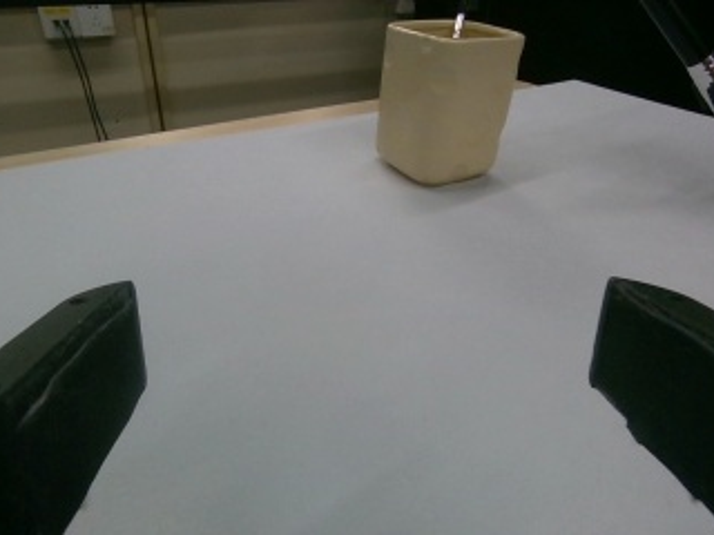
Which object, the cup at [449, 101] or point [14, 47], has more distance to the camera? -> I'd go with point [14, 47].
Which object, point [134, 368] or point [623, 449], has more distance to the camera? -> I'd go with point [623, 449].
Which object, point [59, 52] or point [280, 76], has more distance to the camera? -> I'd go with point [280, 76].
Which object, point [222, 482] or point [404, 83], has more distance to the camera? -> I'd go with point [404, 83].
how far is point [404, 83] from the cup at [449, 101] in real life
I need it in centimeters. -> Approximately 3.8cm.
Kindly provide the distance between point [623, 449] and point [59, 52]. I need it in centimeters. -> ~147.5cm
